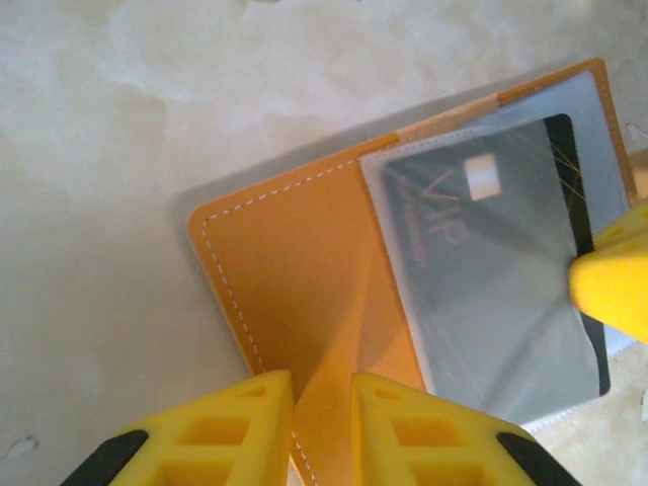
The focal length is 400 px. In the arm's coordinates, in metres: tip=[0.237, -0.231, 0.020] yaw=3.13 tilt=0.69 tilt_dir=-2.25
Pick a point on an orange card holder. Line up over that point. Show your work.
Orange card holder: pixel (305, 305)
Spot straight below the gripper: (312, 386)
Offset right in the picture ≈ -0.002 m
Offset up in the picture ≈ 0.020 m
Picture right, in the arm's axes = (cos(yaw), sin(yaw)) = (cos(3.13), sin(3.13)) = (-1.000, 0.012)
Picture up, in the arm's axes = (-sin(yaw), cos(yaw)) = (-0.012, -1.000)
Move = offset right · picture right + offset up · picture up = -0.002 · (-1.000, 0.012) + 0.020 · (-0.012, -1.000) = (0.002, -0.020) m
Target = tip + move = (0.237, -0.231) + (0.002, -0.020) = (0.239, -0.251) m
Distance to move = √(0.002² + (-0.020)²) = 0.02010 m
Lined up before moving (within 0.02 m)? 0.02010 ≥ 0.02, so no
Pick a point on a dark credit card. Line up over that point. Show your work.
Dark credit card: pixel (486, 285)
Spot straight below the gripper: (312, 386)
Offset right in the picture ≈ 0.048 m
Offset up in the picture ≈ 0.025 m
Picture right, in the arm's axes = (cos(yaw), sin(yaw)) = (cos(3.13), sin(3.13)) = (-1.000, 0.012)
Picture up, in the arm's axes = (-sin(yaw), cos(yaw)) = (-0.012, -1.000)
Move = offset right · picture right + offset up · picture up = 0.048 · (-1.000, 0.012) + 0.025 · (-0.012, -1.000) = (-0.048, -0.024) m
Target = tip + move = (0.237, -0.231) + (-0.048, -0.024) = (0.189, -0.255) m
Distance to move = √((-0.048)² + (-0.024)²) = 0.054 m
Lined up before moving (within 0.02 m)? 0.054 ≥ 0.02, so no
